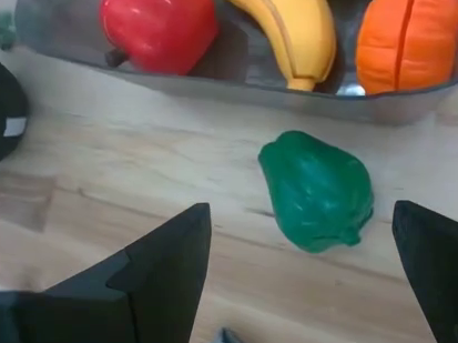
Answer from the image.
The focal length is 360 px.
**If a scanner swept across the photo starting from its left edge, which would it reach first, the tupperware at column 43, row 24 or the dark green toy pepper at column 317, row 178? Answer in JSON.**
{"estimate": "the tupperware"}

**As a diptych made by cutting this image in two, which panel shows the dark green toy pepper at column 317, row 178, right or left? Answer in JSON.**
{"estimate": "right"}

